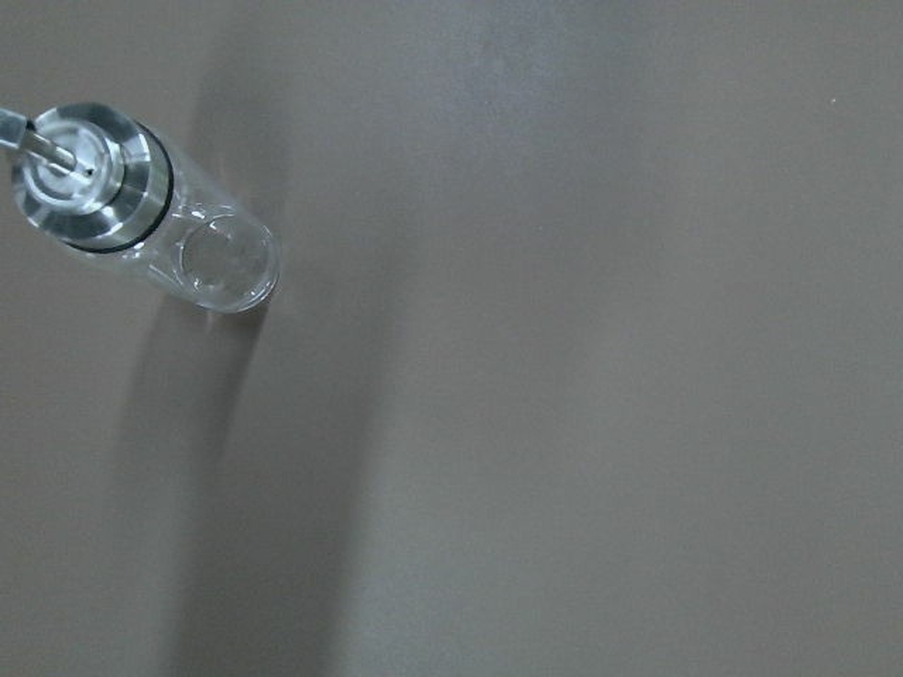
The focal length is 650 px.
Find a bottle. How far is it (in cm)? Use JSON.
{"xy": [102, 182], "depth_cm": 22.5}
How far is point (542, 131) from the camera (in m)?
0.403
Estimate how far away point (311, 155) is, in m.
0.398
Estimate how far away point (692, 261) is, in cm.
40.1
